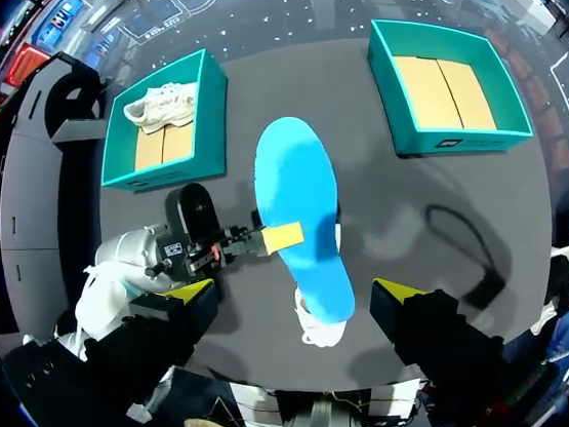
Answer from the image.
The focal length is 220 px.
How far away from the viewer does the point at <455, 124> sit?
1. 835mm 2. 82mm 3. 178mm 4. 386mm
4. 386mm
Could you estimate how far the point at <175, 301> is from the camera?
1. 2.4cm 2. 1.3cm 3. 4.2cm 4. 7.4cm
4. 7.4cm
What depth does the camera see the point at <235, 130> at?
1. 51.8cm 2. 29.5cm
1. 51.8cm
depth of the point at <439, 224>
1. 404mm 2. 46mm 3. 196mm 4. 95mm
1. 404mm
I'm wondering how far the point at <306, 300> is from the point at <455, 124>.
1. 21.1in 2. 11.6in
1. 21.1in
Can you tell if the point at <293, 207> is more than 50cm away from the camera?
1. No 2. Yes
1. No
